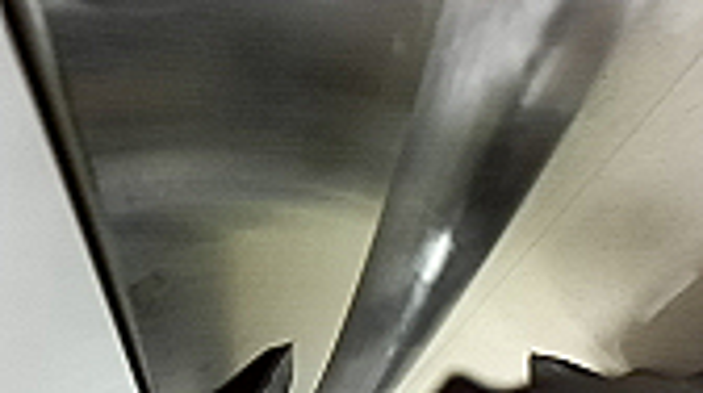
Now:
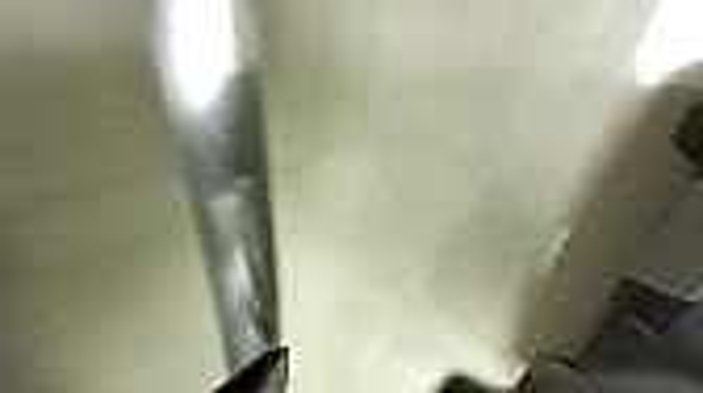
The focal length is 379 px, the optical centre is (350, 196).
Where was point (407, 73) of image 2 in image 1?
[647, 35]
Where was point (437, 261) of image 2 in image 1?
[574, 236]
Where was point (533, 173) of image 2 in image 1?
out of view
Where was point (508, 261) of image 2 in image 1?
[658, 261]
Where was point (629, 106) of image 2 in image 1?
out of view
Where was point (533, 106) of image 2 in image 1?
out of view
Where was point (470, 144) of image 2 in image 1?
[682, 131]
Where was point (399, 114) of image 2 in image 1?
[611, 78]
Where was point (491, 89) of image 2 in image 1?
out of view
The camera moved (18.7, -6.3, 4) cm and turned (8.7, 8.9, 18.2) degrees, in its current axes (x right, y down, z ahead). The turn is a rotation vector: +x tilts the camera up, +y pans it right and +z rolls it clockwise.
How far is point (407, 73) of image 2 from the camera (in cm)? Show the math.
Match in image 1: (647, 35)
Lens distortion: small
Corrected for the turn = (647, 35) rotated by (-8.7, -8.9, -18.2) degrees = (503, 47)
Disparity in x = 503 − 407 = 96 px
Pixels from centre = 503 − 350 = 153 px
Depth = (focal length × move right − pixels from centre × move ahead) / disparity = (379 × 18.7 − 153 × 4) / 96 = (7087.3 − 612) / 96 = 6475.3 / 96 = 67.5 cm
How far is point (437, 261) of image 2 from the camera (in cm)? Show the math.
Match in image 1: (574, 236)
Lens distortion: small
Corrected for the turn = (574, 236) rotated by (-8.7, -8.9, -18.2) degrees = (514, 230)
Disparity in x = 514 − 437 = 77 px
Pixels from centre = 514 − 350 = 164 px
Depth = (focal length × move right − pixels from centre × move ahead) / disparity = (379 × 18.7 − 164 × 4) / 77 = (7087.3 − 656) / 77 = 6431.3 / 77 = 83.5 cm
